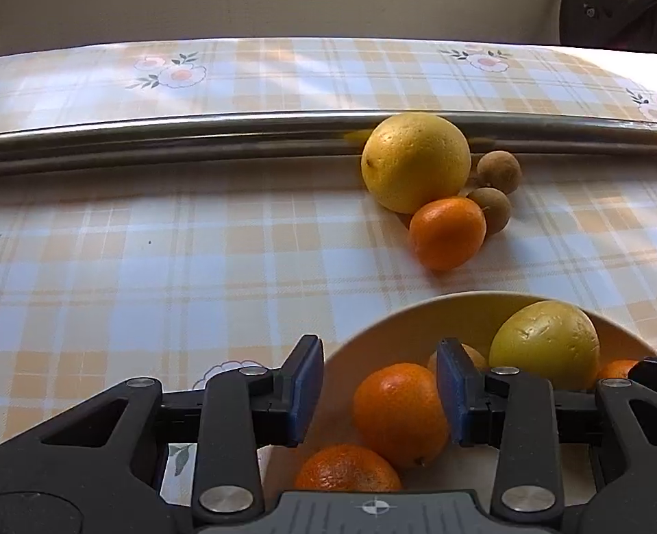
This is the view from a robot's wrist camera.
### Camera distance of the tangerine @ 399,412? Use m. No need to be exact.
About 0.17 m

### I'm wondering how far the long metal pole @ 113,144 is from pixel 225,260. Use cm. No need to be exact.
About 11 cm

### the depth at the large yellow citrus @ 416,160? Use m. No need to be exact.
About 0.25 m

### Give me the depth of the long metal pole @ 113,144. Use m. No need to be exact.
About 0.28 m

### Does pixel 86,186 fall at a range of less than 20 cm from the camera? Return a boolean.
False

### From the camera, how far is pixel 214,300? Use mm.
About 243 mm

